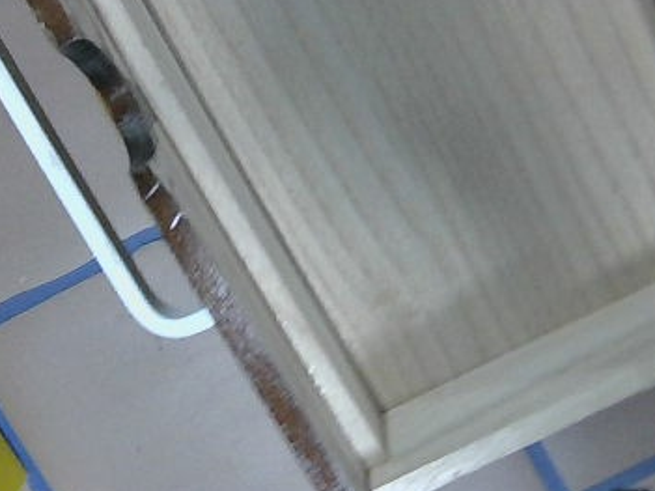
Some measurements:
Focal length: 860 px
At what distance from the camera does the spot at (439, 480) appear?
Around 30.1cm.
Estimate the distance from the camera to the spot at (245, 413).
Around 46.3cm.
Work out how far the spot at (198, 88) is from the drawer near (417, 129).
Around 7.9cm.
